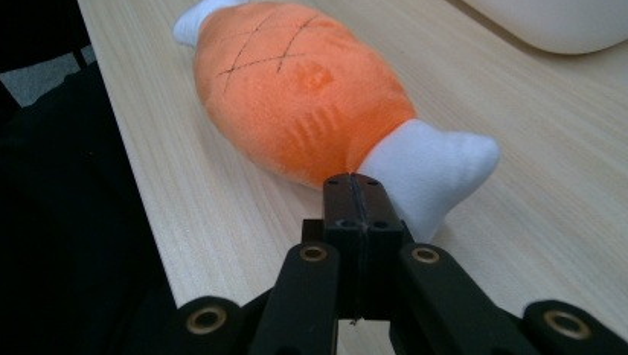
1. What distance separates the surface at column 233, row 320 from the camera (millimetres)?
around 55 mm
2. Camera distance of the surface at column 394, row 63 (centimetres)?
around 19 cm
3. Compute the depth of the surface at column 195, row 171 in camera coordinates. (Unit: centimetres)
around 17 cm
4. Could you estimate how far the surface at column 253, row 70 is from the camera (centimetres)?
around 13 cm
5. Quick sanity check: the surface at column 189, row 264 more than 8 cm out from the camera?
yes
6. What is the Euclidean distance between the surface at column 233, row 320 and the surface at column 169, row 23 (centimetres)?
around 24 cm
